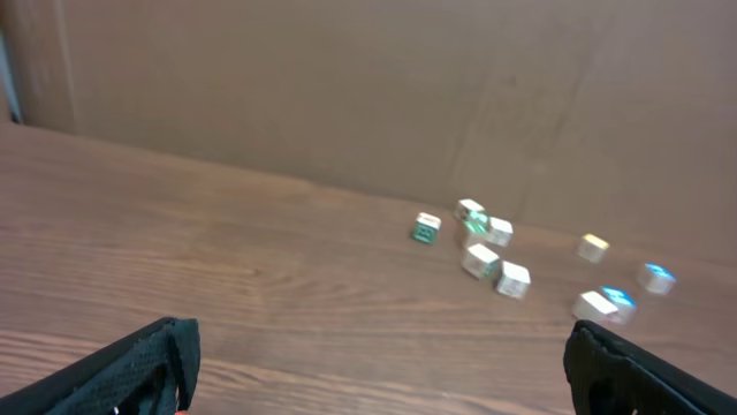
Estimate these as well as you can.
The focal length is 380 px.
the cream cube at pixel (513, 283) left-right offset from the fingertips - 17.4 cm right
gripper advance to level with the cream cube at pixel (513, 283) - 29.8 cm
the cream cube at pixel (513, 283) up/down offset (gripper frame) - 20.9 cm down
